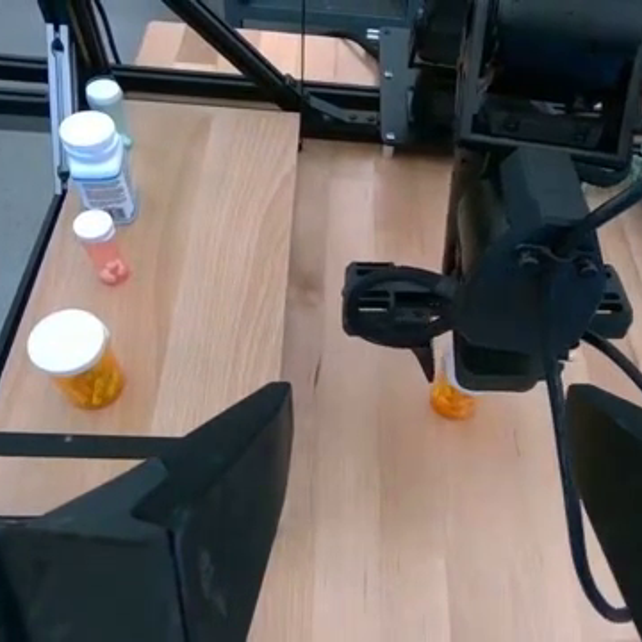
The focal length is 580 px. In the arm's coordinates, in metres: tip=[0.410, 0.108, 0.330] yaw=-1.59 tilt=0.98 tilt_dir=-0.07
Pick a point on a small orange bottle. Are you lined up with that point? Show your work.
Small orange bottle: pixel (462, 409)
Spot straight below the gripper: (348, 630)
Gap right in the image ~ 0.087 m
Gap up in the image ~ 0.160 m
Image right, in the arm's axes = (cos(yaw), sin(yaw)) = (cos(-1.59), sin(-1.59)) = (-0.019, -1.000)
Image up, in the arm's axes = (-sin(yaw), cos(yaw)) = (1.000, -0.019)
Move = gap right * image right + gap up * image up = 0.087 * (-0.019, -1.000) + 0.160 * (1.000, -0.019) = (0.158, -0.090) m
Target = tip + move = (0.410, 0.108) + (0.158, -0.090) = (0.568, 0.018) m
Distance to move = sqrt(0.158**2 + (-0.090)**2) = 0.182 m
Lined up (within 0.02 m)? 0.182 >= 0.02, so no
